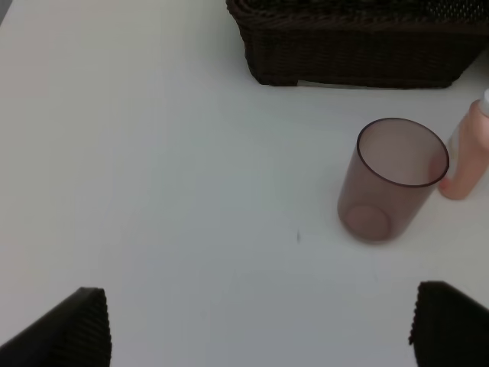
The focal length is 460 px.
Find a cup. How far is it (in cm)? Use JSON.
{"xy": [390, 184], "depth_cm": 35.6}
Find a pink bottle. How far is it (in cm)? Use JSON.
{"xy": [467, 160], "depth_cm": 43.4}
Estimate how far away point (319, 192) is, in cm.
47.0
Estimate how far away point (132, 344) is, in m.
0.37
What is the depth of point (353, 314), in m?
0.39
